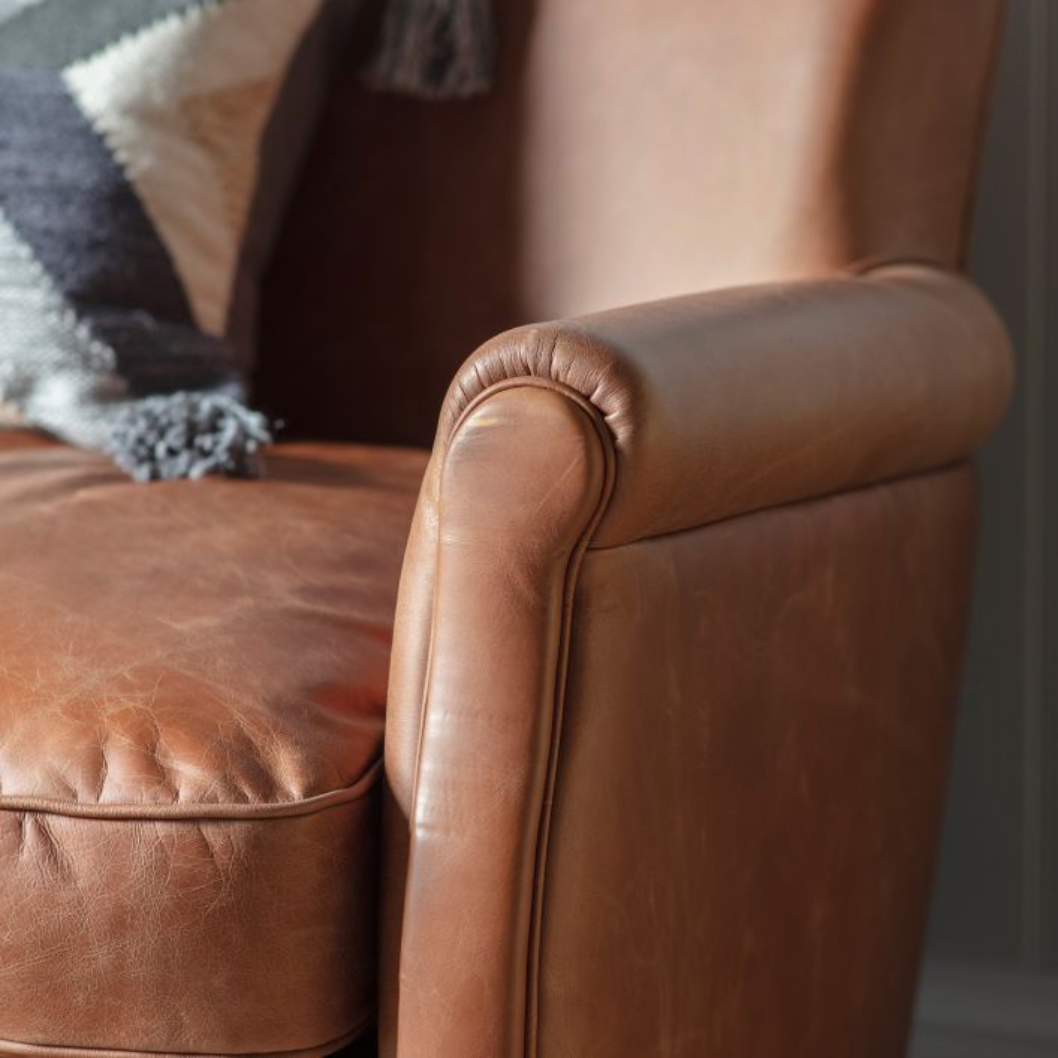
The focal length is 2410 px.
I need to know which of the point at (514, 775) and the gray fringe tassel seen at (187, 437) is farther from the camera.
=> the gray fringe tassel seen at (187, 437)
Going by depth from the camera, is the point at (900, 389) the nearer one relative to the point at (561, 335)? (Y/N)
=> N
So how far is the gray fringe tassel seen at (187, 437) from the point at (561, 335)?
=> about 35.0 centimetres
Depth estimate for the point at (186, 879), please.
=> about 96.0 centimetres
